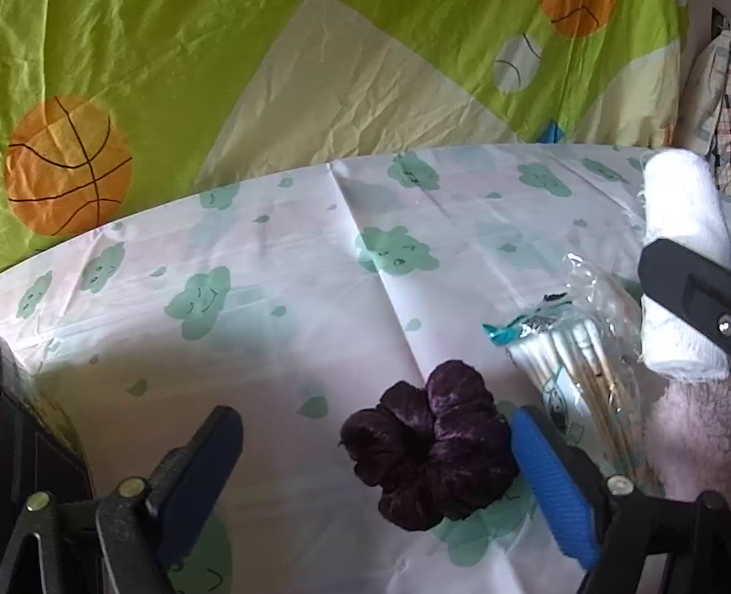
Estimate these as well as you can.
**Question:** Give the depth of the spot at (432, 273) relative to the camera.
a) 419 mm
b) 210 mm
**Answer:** b) 210 mm

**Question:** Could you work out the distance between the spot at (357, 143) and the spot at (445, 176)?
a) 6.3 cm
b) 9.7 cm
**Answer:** b) 9.7 cm

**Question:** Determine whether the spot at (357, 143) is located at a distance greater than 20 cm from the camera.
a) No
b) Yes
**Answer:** b) Yes

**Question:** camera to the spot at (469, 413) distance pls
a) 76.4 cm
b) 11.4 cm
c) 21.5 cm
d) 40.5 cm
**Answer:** b) 11.4 cm

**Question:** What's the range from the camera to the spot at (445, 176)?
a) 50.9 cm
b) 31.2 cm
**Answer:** b) 31.2 cm

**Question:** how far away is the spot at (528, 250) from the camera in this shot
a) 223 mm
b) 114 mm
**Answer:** a) 223 mm

